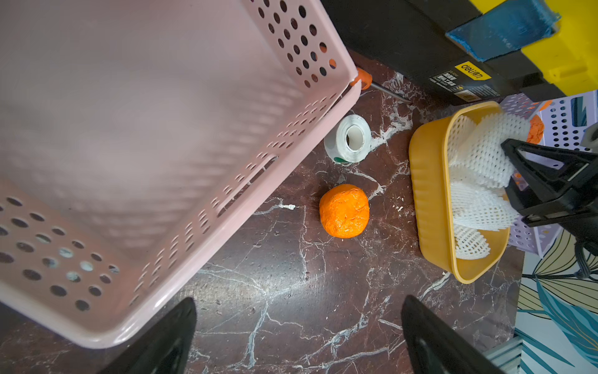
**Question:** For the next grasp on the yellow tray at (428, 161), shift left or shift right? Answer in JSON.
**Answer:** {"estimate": "right"}

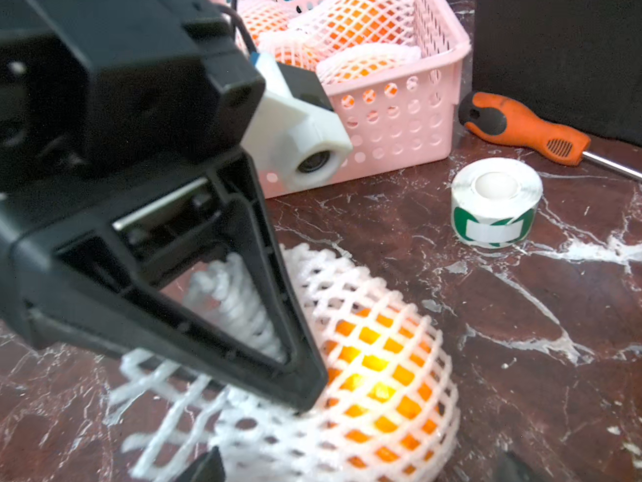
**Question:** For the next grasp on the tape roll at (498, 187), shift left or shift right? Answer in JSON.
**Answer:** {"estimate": "right"}

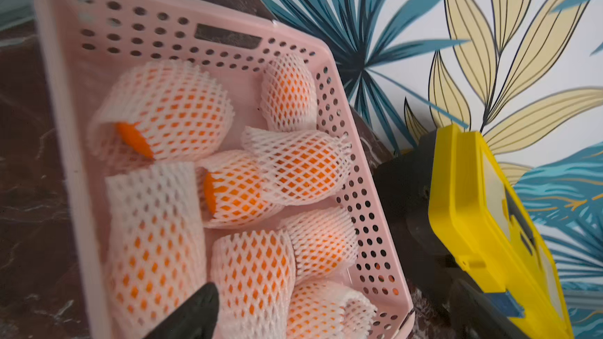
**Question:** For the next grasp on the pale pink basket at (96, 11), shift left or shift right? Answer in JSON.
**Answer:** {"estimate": "left"}

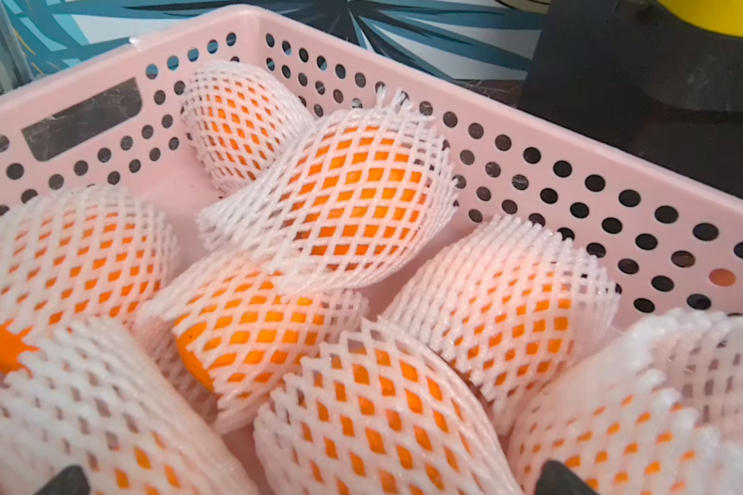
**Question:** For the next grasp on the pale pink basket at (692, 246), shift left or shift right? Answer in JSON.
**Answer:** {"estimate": "right"}

